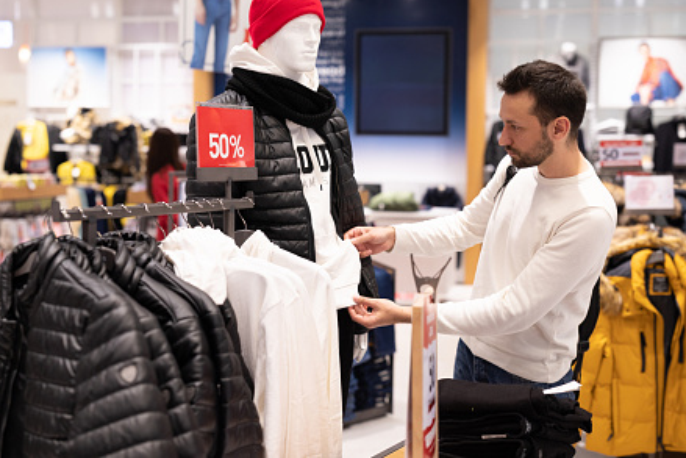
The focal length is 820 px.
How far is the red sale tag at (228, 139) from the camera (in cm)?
195.6
